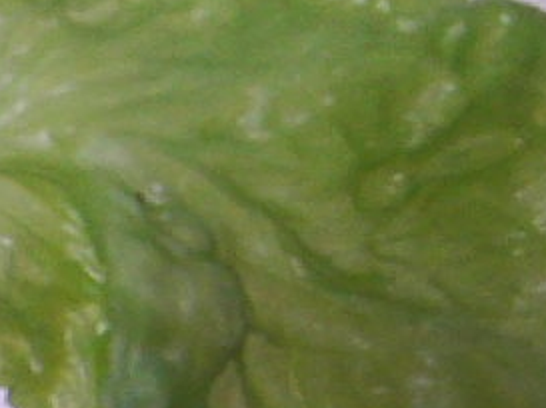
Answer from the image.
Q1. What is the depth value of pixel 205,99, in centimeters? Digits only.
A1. 15.7

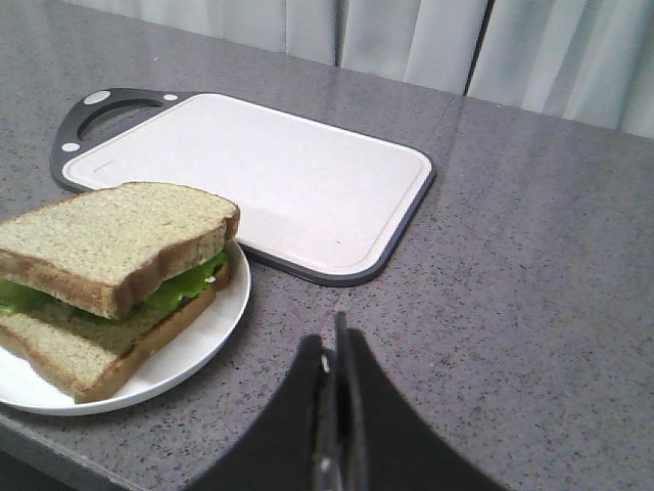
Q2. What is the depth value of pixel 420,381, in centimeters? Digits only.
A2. 31.6

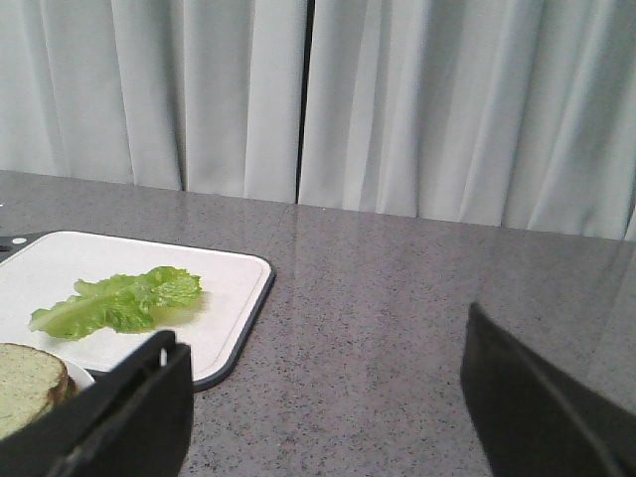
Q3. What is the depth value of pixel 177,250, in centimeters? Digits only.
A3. 62.2

